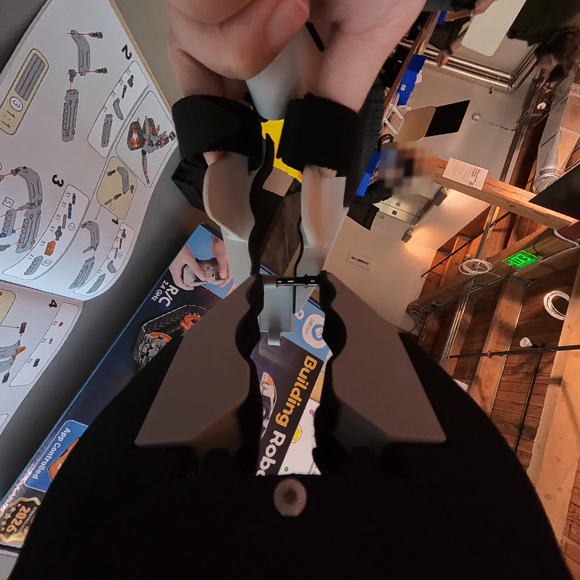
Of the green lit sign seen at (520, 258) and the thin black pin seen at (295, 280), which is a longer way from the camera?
The green lit sign
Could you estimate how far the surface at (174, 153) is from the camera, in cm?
Roughly 28.1 cm
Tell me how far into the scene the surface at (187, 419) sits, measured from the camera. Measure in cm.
Roughly 6.7 cm
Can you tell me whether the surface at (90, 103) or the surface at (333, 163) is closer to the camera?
The surface at (333, 163)
